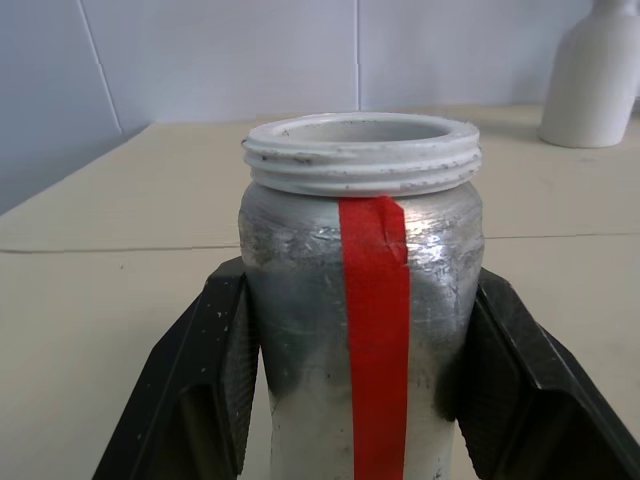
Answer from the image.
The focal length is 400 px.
sensor-to-point at <571, 125> distance:
16 inches.
the point at <429, 380> distance from viewpoint:
3 inches.
camera range to the point at <378, 465>:
3 inches.
lens-to-point at <232, 303> distance:
3 inches.
the point at <471, 334> depth estimate:
3 inches.
